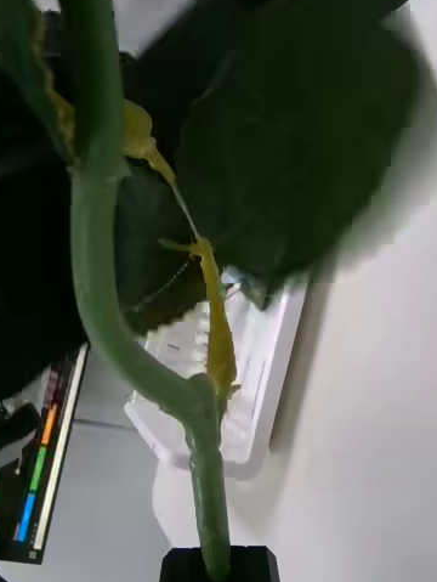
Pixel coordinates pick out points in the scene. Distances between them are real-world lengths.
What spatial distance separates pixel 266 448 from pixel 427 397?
20.3cm

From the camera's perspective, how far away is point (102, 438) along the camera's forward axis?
2147 mm

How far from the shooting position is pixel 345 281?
1.601 ft

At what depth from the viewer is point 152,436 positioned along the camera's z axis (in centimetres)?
54.2

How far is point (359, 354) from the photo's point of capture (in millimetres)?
434

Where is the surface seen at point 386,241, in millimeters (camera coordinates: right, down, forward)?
(153, -45, 441)

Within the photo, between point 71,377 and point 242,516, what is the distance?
1503mm

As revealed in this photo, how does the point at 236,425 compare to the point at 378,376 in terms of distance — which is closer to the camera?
the point at 378,376

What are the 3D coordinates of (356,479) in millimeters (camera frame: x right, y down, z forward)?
(115, 158, 391)

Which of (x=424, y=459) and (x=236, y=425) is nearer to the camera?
(x=424, y=459)

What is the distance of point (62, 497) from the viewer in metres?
2.09

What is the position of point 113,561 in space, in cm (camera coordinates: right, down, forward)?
(-50.8, 131.1, 220.4)

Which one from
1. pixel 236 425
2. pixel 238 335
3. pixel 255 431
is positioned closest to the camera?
pixel 255 431

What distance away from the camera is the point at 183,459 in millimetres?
483

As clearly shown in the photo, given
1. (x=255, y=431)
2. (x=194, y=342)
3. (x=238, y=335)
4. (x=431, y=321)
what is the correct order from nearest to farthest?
1. (x=431, y=321)
2. (x=255, y=431)
3. (x=238, y=335)
4. (x=194, y=342)

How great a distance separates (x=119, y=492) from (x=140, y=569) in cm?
43.2

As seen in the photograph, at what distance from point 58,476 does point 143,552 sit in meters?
0.84

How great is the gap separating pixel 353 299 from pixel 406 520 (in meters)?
0.20

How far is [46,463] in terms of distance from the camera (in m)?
1.72

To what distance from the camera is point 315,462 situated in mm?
448

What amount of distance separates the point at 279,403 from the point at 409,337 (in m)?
0.20

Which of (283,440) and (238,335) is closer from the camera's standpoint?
(283,440)

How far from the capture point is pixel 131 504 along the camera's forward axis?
2.22 metres
